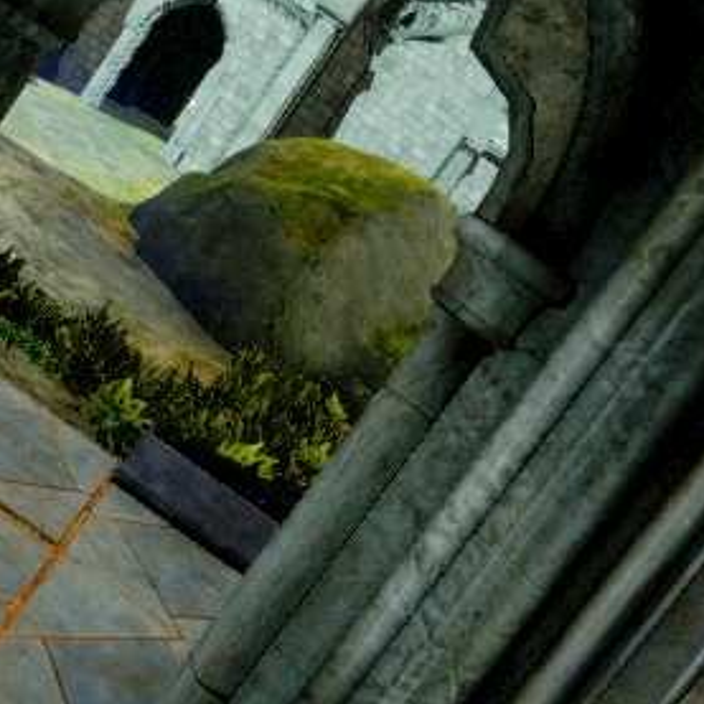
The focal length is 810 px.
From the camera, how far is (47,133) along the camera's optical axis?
1476 cm

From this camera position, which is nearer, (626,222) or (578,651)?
(578,651)

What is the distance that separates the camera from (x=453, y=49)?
79.8 ft

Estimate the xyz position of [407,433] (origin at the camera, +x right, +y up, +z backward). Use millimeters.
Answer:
(110, -158, -1779)

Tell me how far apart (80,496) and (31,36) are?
3.11m

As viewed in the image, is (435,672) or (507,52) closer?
(507,52)

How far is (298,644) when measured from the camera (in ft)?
6.17

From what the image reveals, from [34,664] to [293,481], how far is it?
345cm

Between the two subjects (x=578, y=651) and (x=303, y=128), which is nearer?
(x=578, y=651)

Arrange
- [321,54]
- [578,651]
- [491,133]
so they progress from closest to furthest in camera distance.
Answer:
[578,651], [321,54], [491,133]

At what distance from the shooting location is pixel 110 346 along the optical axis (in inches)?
244

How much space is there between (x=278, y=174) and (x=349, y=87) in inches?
505

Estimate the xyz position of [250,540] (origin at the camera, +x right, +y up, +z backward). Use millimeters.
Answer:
(-620, -1067, -4994)

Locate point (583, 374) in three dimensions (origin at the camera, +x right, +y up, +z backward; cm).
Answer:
(43, -3, -163)

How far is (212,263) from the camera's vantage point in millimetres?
10828

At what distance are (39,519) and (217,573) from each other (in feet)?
3.64

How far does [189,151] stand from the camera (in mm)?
23462

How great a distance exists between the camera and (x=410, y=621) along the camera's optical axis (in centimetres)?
175

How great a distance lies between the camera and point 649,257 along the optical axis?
5.18 ft

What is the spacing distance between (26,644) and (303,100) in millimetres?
21438

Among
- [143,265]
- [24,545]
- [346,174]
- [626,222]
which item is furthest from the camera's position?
[346,174]

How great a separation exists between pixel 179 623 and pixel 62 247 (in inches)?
251

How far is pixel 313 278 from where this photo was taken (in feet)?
35.6
